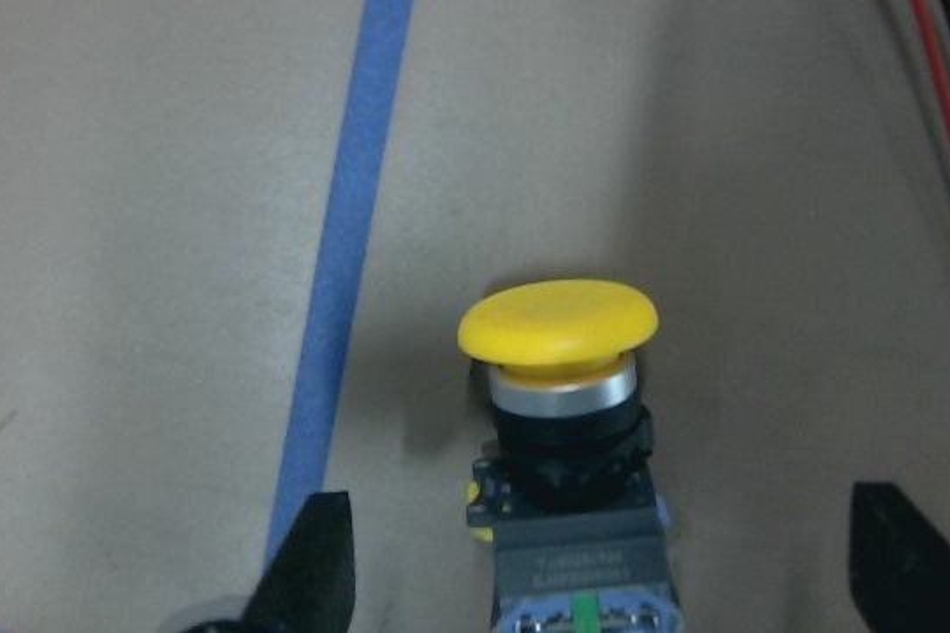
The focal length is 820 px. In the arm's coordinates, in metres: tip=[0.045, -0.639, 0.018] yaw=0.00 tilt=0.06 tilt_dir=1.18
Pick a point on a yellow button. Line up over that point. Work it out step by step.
Yellow button: at (574, 324)
Going straight down, the gripper lands at: (594, 506)
Error right in the picture ~ -0.004 m
Error up in the picture ~ 0.039 m
Picture right, in the arm's axes = (cos(yaw), sin(yaw)) = (cos(0.00), sin(0.00)) = (1.000, 0.000)
Picture up, in the arm's axes = (-sin(yaw), cos(yaw)) = (0.000, 1.000)
Move = error right * picture right + error up * picture up = -0.004 * (1.000, 0.000) + 0.039 * (0.000, 1.000) = (-0.004, 0.039) m
Target = tip + move = (0.045, -0.639) + (-0.004, 0.039) = (0.041, -0.600) m
Distance to move = sqrt((-0.004)**2 + 0.039**2) = 0.039 m
Already lined up (within 0.02 m)? 0.039 >= 0.02, so no
